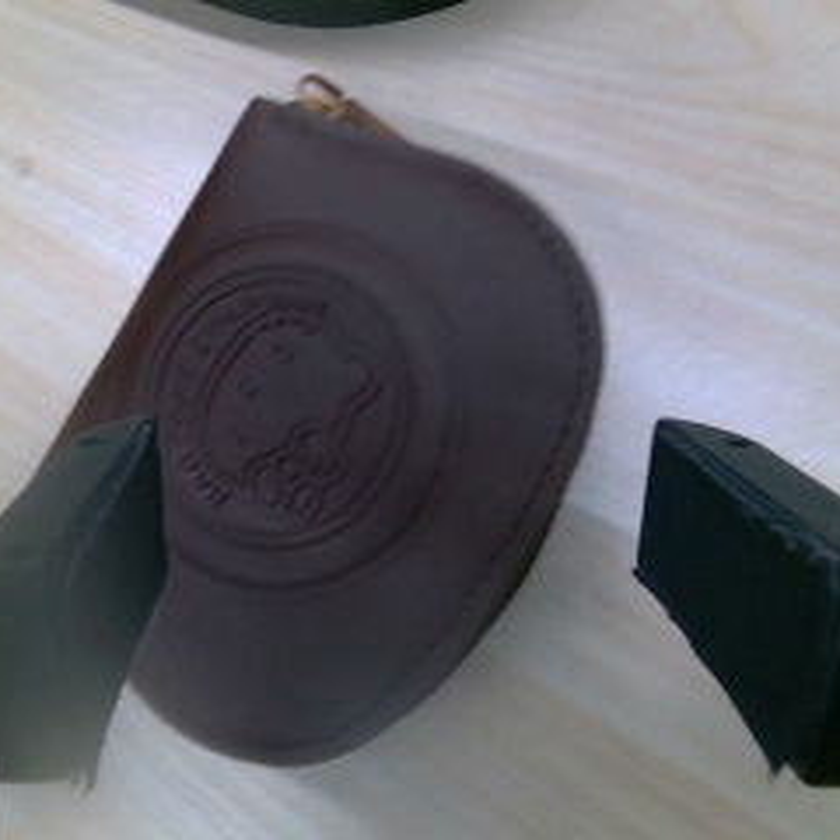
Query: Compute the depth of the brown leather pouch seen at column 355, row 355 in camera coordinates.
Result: around 5.0 inches
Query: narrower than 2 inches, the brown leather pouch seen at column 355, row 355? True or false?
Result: false
